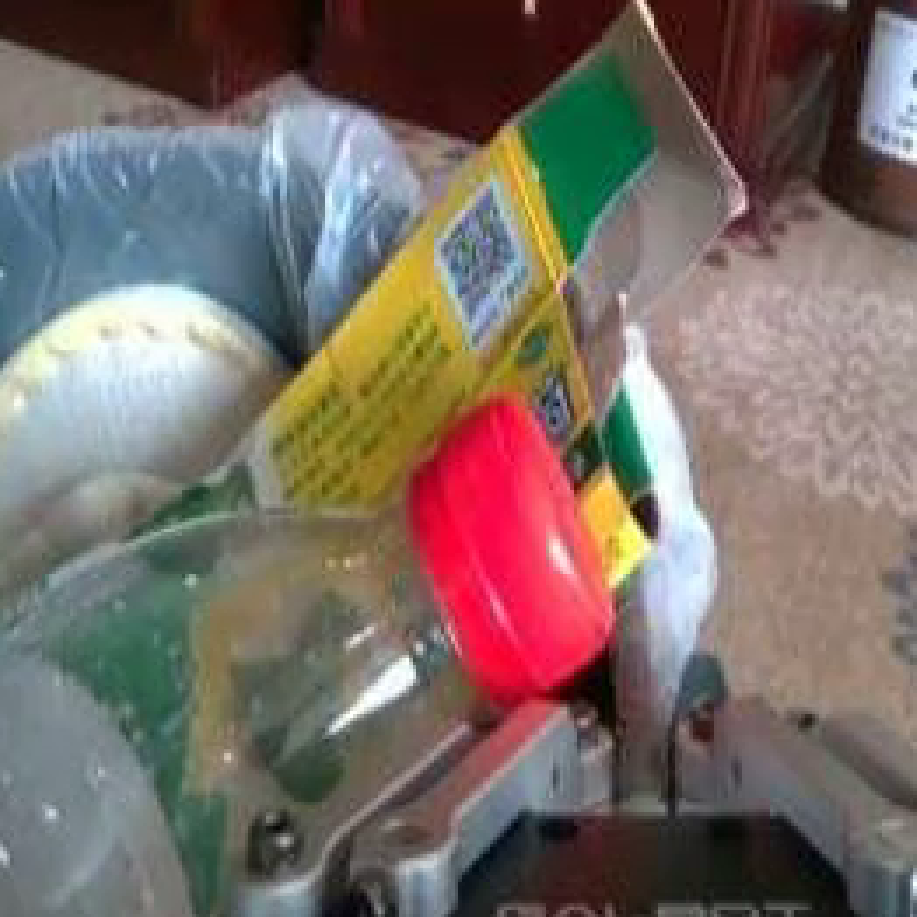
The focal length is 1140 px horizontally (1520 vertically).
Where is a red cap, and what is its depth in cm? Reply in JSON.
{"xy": [512, 558], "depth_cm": 15.5}
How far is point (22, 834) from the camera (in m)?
0.147
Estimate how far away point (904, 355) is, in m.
1.122
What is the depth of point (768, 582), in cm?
83.5
